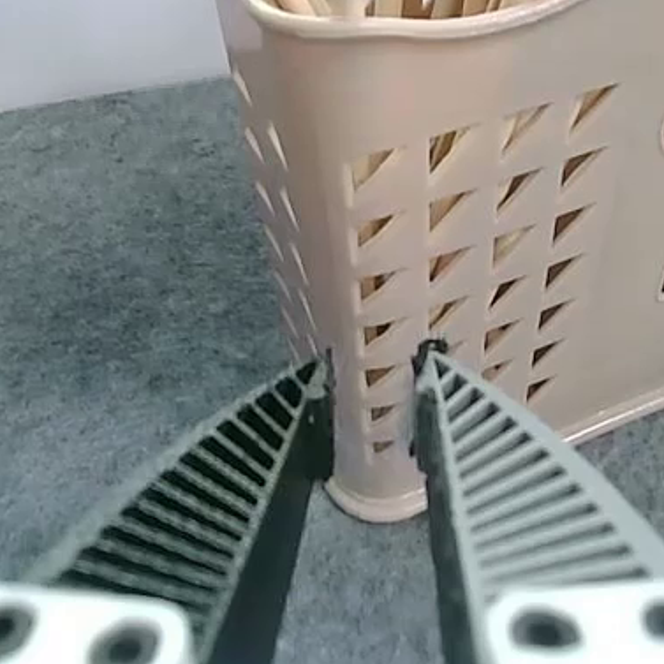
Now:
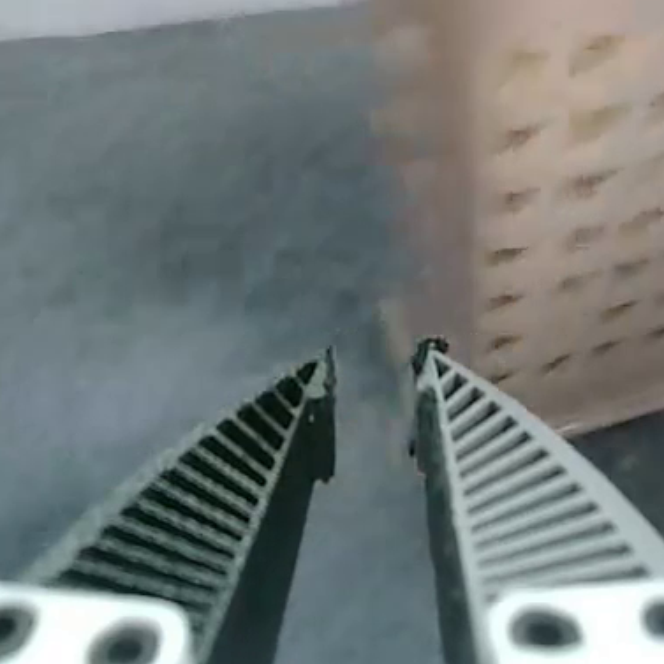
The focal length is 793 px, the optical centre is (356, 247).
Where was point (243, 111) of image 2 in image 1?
[147, 186]
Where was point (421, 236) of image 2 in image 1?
[311, 310]
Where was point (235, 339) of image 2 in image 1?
[142, 416]
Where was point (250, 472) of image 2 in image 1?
on the gripper
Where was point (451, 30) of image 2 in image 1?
[313, 132]
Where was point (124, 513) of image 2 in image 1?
on the gripper
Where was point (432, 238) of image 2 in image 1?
[320, 313]
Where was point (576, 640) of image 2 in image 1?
on the gripper
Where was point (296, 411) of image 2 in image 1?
on the gripper
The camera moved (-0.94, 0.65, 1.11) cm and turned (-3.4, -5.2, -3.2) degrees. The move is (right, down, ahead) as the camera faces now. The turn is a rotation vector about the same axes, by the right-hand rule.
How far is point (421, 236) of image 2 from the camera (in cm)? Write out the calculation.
Same point in image 1: (311, 310)
Lens distortion: small
Without the rotation = (311, 310) rotated by (3.4, 5.2, 3.2) degrees = (381, 262)
Parallax in x = 381 − 421 = -40 px
Pixels from centre = 381 − 356 = 25 px
Depth = (focal length × move right − pixels from centre × move ahead) / parallax = (793 × (-0.94) − 25 × 1.11) / (-40) = (-745.42 − 27.75) / (-40) = -773.17 / (-40) = 19.3 cm
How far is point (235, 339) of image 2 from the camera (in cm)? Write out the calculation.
Same point in image 1: (142, 416)
Lens distortion: small
Without the rotation = (142, 416) rotated by (3.4, 5.2, 3.2) degrees = (212, 355)
Parallax in x = 212 − 235 = -23 px
Pixels from centre = 212 − 356 = -144 px
Depth = (focal length × move right − pixels from centre × move ahead) / parallax = (793 × (-0.94) − (-144) × 1.11) / (-23) = (-745.42 − (-159.84)) / (-23) = -585.58 / (-23) = 25.5 cm
